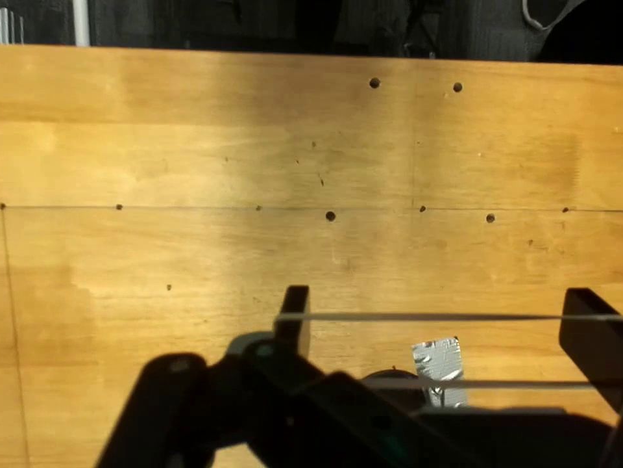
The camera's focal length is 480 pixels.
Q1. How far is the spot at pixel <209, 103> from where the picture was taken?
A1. It's about 44.0 centimetres away.

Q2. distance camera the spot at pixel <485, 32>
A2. Estimated at 116.4 centimetres.

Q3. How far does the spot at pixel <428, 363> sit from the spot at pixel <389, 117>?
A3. That's roughly 24.6 centimetres.

